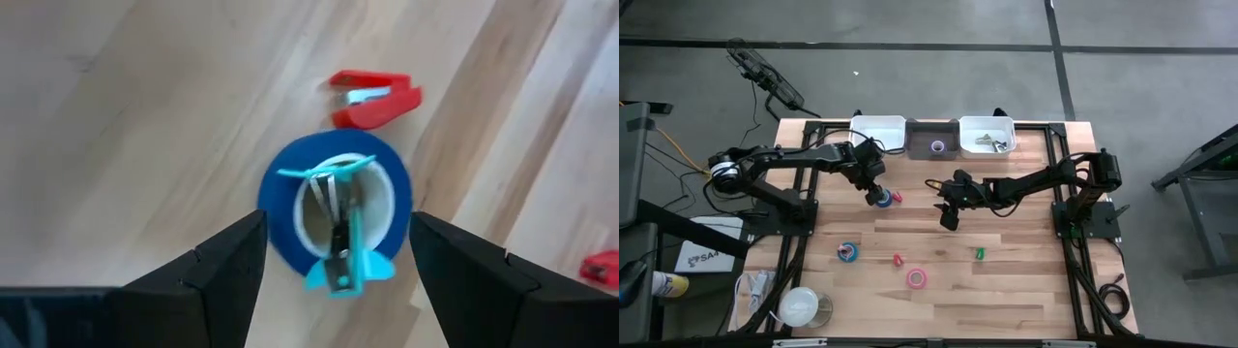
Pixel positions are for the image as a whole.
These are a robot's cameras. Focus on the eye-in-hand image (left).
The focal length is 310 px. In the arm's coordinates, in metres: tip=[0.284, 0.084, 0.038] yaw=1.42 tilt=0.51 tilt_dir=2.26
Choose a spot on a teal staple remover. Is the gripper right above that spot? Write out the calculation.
Teal staple remover: at (338, 237)
Going straight down, the gripper lands at: (317, 224)
Offset right in the image ≈ 0.005 m
Offset up in the image ≈ -0.003 m
Image right, in the arm's axes = (cos(yaw), sin(yaw)) = (cos(1.42), sin(1.42)) = (0.150, 0.989)
Image up, in the arm's axes = (-sin(yaw), cos(yaw)) = (-0.989, 0.150)
Move = offset right · image right + offset up · image up = 0.005 · (0.150, 0.989) + (-0.003) · (-0.989, 0.150) = (0.004, 0.004) m
New position = tip + move = (0.284, 0.084) + (0.004, 0.004) = (0.288, 0.088) m
Length of the move = √(0.004² + 0.004²) = 0.006 m
Lined up (within 0.02 m)? 0.006 < 0.02, so yes
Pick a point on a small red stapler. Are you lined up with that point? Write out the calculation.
Small red stapler: at (372, 97)
Going straight down, the gripper lands at: (317, 224)
Offset right in the image ≈ 0.030 m
Offset up in the image ≈ 0.058 m
Image right, in the arm's axes = (cos(yaw), sin(yaw)) = (cos(1.42), sin(1.42)) = (0.150, 0.989)
Image up, in the arm's axes = (-sin(yaw), cos(yaw)) = (-0.989, 0.150)
Move = offset right · image right + offset up · image up = 0.030 · (0.150, 0.989) + 0.058 · (-0.989, 0.150) = (-0.053, 0.038) m
New position = tip + move = (0.284, 0.084) + (-0.053, 0.038) = (0.231, 0.122) m
Length of the move = √((-0.053)² + 0.038²) = 0.065 m
Lined up (within 0.02 m)? 0.065 ≥ 0.02, so no
